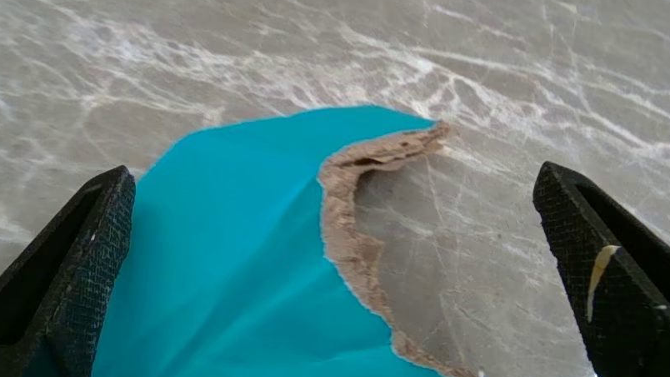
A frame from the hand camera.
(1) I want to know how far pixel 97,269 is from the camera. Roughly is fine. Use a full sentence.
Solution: Pixel 97,269 is at a depth of 9 centimeters.
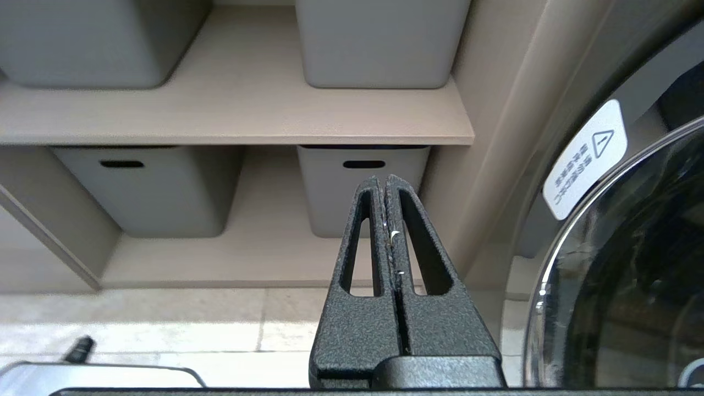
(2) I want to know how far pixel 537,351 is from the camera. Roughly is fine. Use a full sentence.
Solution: Pixel 537,351 is at a depth of 32 centimeters.
